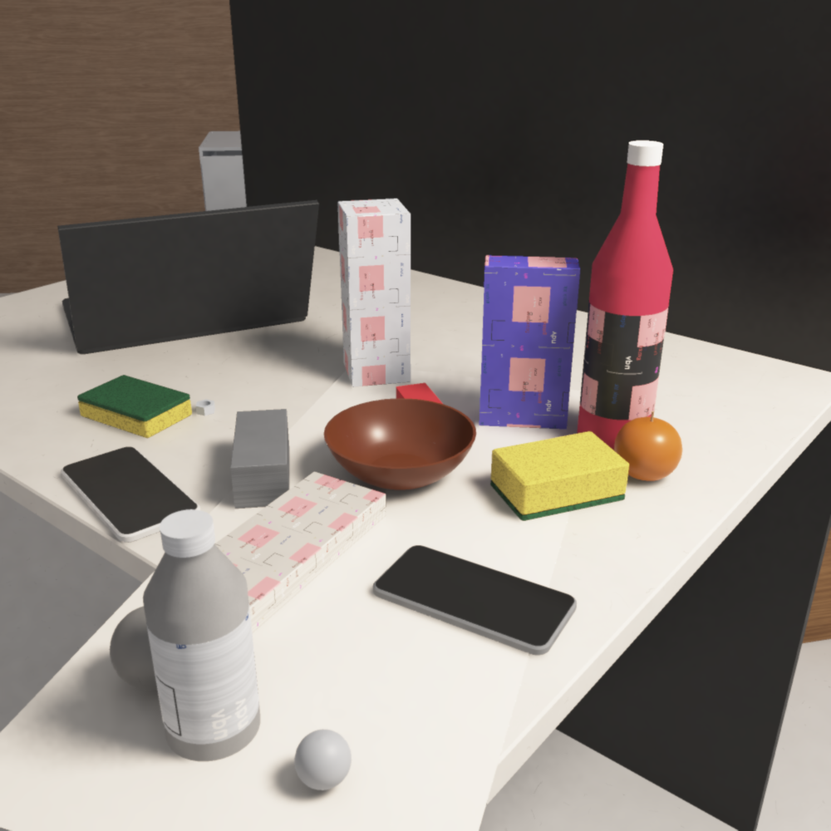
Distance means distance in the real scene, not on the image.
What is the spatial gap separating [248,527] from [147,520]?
10.4cm

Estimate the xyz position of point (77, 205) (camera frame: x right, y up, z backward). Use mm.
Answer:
(-1410, 876, -3733)

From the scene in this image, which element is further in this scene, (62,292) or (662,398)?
(62,292)

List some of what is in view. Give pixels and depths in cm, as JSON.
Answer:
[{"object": "nut", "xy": [205, 407], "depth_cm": 98.7}, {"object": "box", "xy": [376, 290], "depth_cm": 101.1}]

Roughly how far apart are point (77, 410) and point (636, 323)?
614 millimetres

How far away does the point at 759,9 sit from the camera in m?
1.01

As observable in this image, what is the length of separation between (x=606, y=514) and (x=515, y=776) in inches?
35.70

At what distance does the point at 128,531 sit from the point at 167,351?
1.431ft

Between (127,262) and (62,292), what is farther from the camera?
(62,292)

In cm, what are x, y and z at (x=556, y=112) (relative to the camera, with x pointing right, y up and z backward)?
(19.1, 41.1, -121.2)

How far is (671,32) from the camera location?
1080 mm

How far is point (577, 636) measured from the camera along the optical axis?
2.169ft

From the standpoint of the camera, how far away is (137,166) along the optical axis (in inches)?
145.19

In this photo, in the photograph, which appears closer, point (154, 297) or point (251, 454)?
point (251, 454)

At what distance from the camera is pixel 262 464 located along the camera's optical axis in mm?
803

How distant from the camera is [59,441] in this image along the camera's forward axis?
93.6 cm

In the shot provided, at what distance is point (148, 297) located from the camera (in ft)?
3.68

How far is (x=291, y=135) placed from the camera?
1.55m
